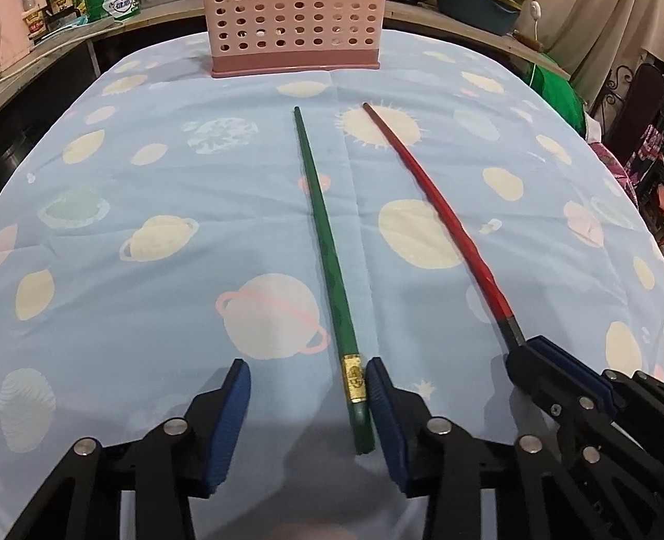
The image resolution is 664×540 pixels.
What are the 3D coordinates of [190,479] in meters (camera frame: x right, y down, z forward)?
(-0.033, 0.050, 0.058)

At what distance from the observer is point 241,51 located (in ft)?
0.849

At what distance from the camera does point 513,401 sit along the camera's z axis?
12.1 cm

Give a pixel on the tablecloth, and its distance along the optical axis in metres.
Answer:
[150, 194], 0.171 metres

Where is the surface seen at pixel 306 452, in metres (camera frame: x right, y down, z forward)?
(-0.009, 0.068, 0.105)

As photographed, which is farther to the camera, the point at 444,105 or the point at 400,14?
the point at 400,14

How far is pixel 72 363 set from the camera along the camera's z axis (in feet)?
0.359

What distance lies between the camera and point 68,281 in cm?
13.2

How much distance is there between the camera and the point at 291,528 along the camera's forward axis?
0.088 metres

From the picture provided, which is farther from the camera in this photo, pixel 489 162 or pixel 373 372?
pixel 489 162

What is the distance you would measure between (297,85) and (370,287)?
0.214 meters

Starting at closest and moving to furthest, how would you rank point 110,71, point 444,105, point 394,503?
1. point 394,503
2. point 444,105
3. point 110,71

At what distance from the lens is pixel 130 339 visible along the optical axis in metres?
0.121

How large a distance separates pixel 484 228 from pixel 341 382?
12.6 cm

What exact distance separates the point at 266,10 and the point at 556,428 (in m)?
0.382

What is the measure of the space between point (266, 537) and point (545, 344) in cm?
14.2

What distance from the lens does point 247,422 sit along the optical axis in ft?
0.359

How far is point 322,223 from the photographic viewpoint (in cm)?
16.4
